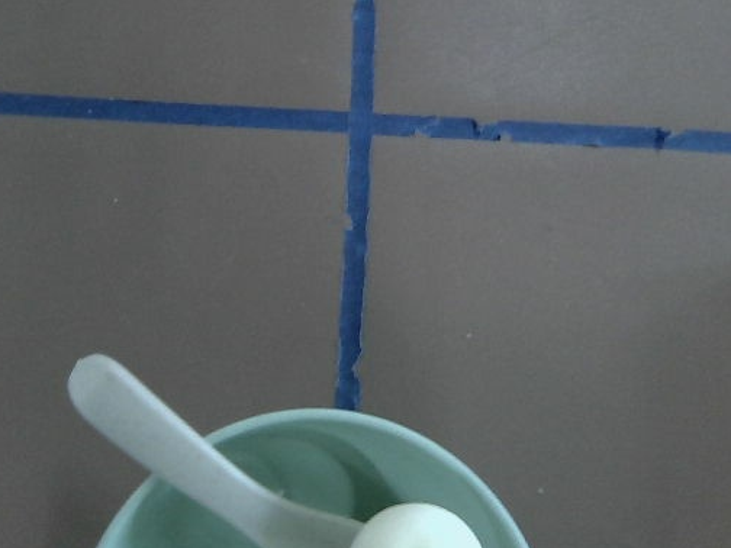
Operator: What's the difference between how far the spot at pixel <606, 503> is and how far the spot at pixel <241, 512> is from the camera? Measure in inches.
Robot: 2.1 inches
Operator: Could you check if the spot at pixel <691, 328> is closer to the camera than 5 inches?
Robot: no
Operator: Please tell me the depth of the spot at pixel <728, 338> as seen from the camera. Measure in inches.
Robot: 10.6 inches
Operator: In this picture, how far from the camera is the spot at pixel <667, 305>? Measure in inches.
Robot: 10.7 inches
